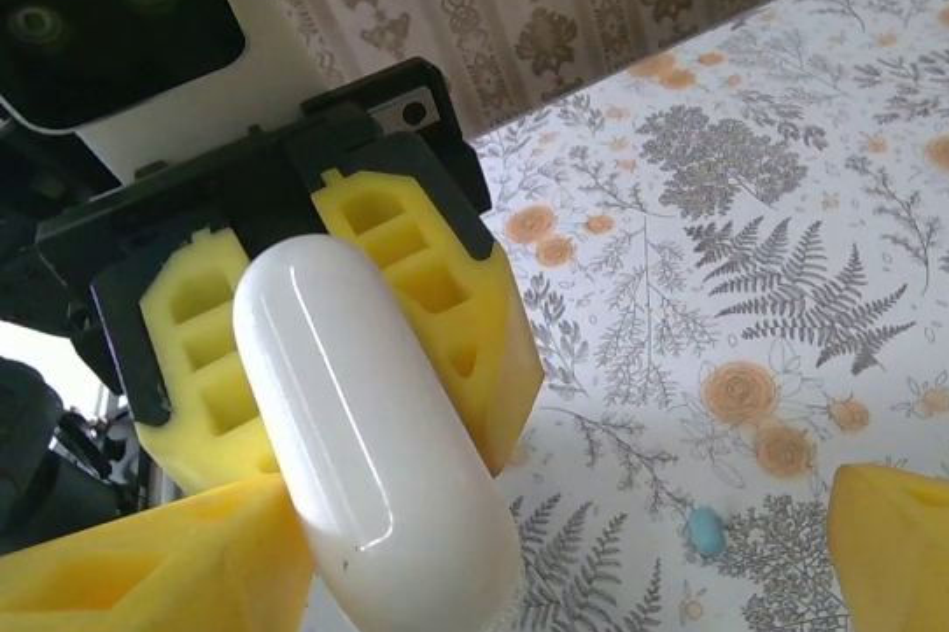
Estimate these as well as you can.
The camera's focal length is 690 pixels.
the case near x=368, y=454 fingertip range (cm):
3.0
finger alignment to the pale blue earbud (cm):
right 6.7; down 18.6
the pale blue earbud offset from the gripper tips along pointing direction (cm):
16.3
